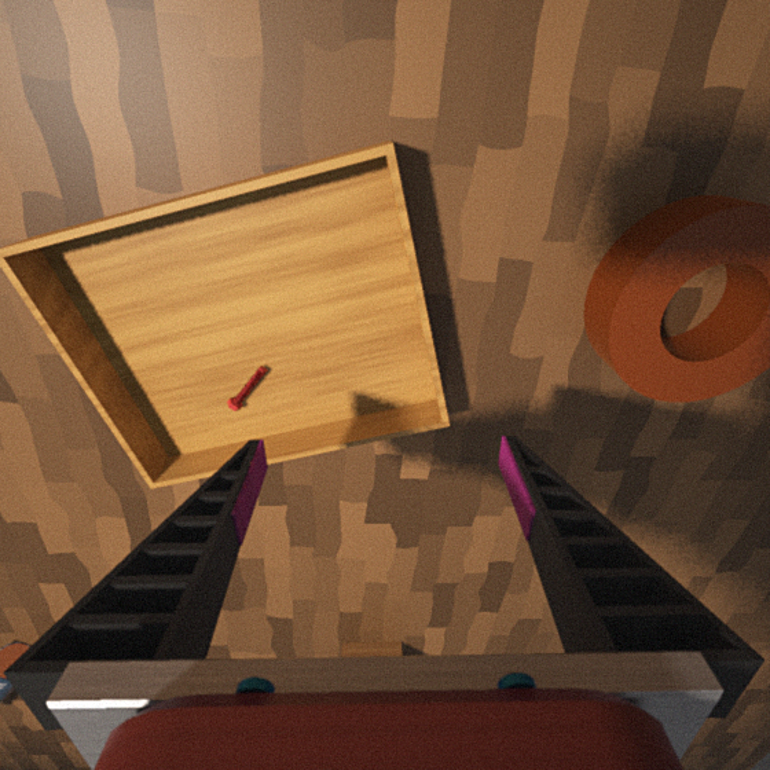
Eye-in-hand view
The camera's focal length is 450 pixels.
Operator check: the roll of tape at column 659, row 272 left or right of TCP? Right, as far as I can tell.
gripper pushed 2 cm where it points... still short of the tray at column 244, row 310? Yes
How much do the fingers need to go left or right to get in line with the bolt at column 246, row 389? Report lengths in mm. 47 mm left.
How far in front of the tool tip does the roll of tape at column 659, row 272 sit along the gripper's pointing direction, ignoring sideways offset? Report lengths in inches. 1.2 in in the pointing direction.
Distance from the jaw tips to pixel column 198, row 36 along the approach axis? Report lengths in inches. Pixel column 198, row 36 is 1.7 in ahead.
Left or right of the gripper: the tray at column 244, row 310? The tray at column 244, row 310? left.
